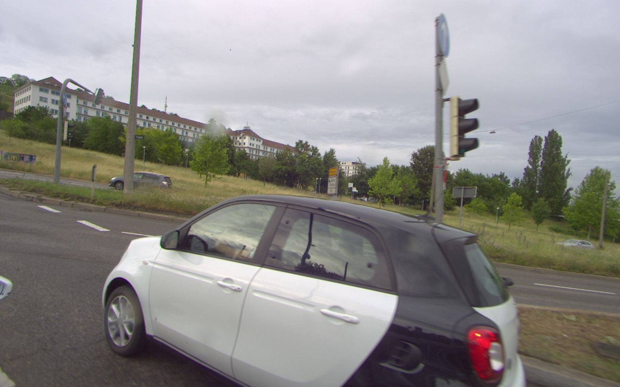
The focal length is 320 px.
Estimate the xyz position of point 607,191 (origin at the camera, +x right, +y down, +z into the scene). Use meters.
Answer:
(43.90, -1.50, 47.23)

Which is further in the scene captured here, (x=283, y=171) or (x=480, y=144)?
(x=283, y=171)

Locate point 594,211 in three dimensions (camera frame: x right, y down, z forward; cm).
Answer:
(4147, 128, 4665)

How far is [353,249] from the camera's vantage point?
122 inches

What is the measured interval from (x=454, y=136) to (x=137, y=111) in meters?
16.0

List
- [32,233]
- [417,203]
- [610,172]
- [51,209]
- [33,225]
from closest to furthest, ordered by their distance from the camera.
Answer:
[32,233] → [33,225] → [51,209] → [610,172] → [417,203]

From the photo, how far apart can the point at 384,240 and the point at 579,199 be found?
6524 cm

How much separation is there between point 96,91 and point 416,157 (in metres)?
63.9

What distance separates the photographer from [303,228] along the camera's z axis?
6.71 ft

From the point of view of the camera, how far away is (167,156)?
75559 mm

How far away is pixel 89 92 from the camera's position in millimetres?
19676

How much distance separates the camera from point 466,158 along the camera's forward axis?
4.67m

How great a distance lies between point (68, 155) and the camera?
46.9 meters

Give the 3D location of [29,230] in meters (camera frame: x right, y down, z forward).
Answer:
(-6.37, 0.62, 7.19)

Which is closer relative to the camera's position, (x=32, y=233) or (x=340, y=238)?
(x=340, y=238)

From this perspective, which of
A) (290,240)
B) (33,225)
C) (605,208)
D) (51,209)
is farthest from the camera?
(605,208)

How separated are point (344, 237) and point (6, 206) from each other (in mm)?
12243

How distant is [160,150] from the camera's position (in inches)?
2875

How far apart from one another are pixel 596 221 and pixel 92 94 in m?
62.3

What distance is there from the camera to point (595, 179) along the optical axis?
1876 inches

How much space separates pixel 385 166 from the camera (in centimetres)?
3913

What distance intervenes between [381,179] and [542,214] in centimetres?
5013

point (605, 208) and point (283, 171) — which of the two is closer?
point (605, 208)
